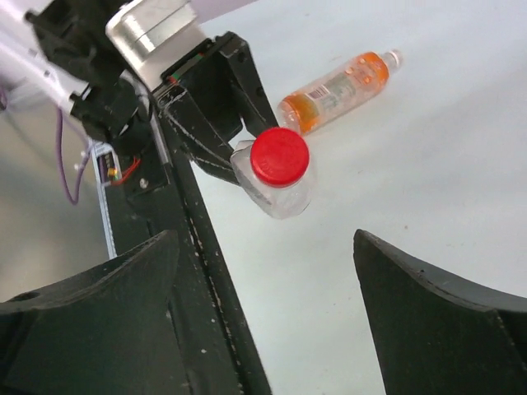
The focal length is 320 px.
The bottle near 352,84 — real length?
Answer:
22.5cm
Is the red cap farther from the camera than the bottle near 352,84, or is it the other way around?
Answer:
The bottle
Would the bottle near 352,84 go between two walls 12cm apart? Yes or no?
Answer:
Yes
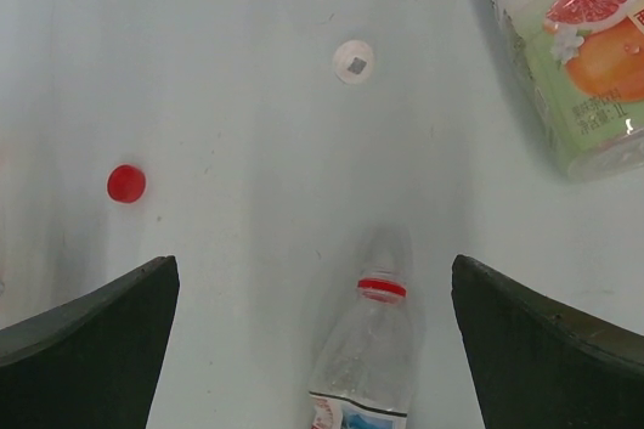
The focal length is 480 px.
Is the small round white plastic cap near 352,60 farther from the camera than the black strip, or is it the other way around?
Answer:
The small round white plastic cap
Would the small round white plastic cap near 352,60 go between two walls 1.3cm apart? Yes or no?
Answer:
No
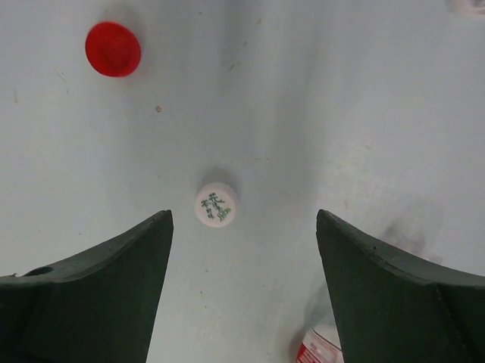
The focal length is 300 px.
Would the white cap near 216,202 go between two walls 1cm apart? Yes or no?
Answer:
No
